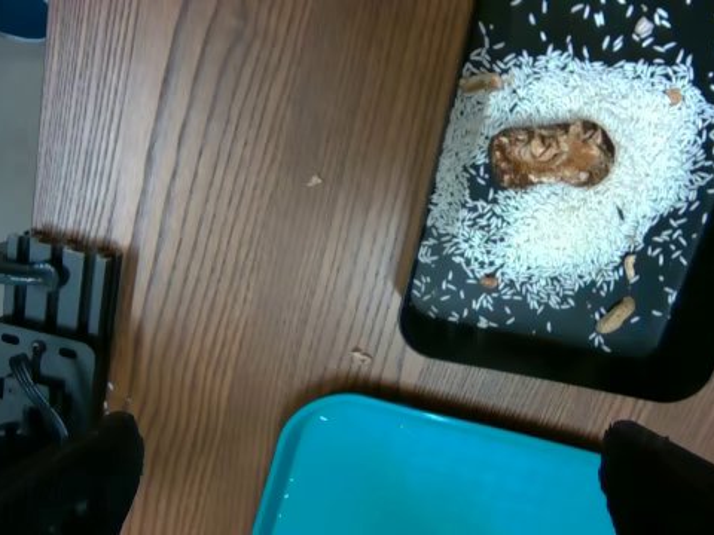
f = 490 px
the black tray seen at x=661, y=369 L-R distance from jaws (mm):
184 to the right
